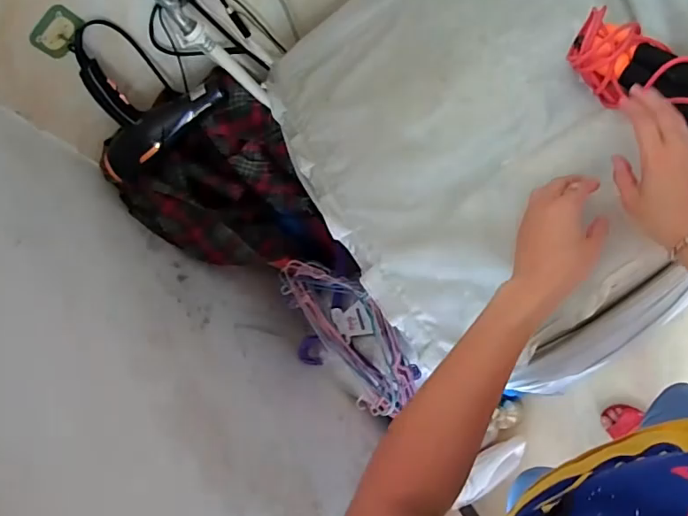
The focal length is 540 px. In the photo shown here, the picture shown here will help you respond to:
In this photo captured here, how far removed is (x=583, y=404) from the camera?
1.282m

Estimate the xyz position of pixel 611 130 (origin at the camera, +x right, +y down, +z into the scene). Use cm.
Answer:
(29.0, -14.6, 53.9)

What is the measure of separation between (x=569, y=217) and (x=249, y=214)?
29.80 inches

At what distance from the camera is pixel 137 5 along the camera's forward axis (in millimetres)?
696

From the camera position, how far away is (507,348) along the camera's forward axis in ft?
1.374

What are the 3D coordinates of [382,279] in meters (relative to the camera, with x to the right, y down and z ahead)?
(0.045, 0.025, 0.630)

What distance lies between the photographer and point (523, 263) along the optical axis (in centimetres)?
44.4

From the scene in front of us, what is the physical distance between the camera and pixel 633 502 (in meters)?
0.310

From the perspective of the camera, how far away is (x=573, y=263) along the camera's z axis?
43.5 cm

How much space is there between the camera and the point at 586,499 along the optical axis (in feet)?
1.170

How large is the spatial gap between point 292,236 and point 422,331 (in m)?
0.627

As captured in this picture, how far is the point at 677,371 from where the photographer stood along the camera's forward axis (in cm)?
115.9

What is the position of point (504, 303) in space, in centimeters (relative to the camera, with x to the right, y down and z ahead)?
(12.9, 3.7, 42.3)

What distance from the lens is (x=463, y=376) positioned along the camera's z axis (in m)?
0.400
